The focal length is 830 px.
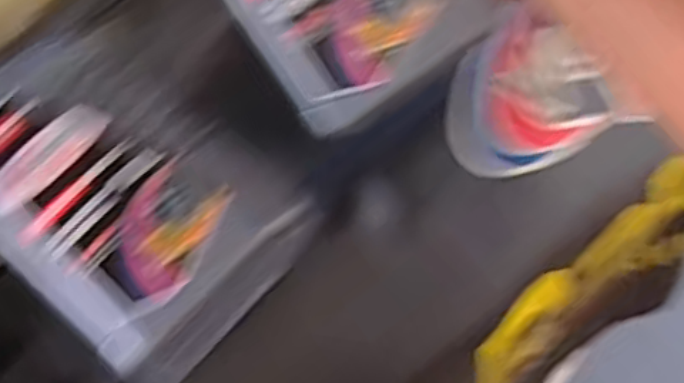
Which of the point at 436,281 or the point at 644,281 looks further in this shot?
the point at 644,281

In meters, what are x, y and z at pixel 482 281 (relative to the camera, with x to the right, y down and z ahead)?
(0.087, 0.055, 0.521)

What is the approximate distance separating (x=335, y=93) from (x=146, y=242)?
5.18 inches

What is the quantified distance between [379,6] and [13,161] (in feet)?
0.713

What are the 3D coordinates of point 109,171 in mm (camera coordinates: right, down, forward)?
(-124, -11, 439)

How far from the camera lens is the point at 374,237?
0.506 metres

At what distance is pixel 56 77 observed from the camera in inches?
18.62

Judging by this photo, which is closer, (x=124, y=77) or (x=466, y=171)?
(x=124, y=77)

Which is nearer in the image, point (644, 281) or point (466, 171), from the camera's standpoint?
point (466, 171)

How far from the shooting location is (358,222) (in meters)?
0.503

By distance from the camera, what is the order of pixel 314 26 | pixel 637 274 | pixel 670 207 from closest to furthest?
pixel 314 26 < pixel 670 207 < pixel 637 274

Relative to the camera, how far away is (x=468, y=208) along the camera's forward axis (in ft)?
1.699

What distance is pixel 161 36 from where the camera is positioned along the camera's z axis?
569mm

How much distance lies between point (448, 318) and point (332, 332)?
2.89 inches

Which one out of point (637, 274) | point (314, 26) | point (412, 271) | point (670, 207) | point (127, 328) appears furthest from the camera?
point (637, 274)

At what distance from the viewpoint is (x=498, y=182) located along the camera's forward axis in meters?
0.523

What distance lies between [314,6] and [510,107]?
0.518 ft

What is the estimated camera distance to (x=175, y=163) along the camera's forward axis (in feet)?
1.428

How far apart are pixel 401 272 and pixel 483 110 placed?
11.7 centimetres

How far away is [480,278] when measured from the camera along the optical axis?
52.0 cm

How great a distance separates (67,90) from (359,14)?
0.559ft

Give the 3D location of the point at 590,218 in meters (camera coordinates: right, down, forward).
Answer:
(0.166, 0.018, 0.568)

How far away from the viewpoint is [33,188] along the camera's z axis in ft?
1.443
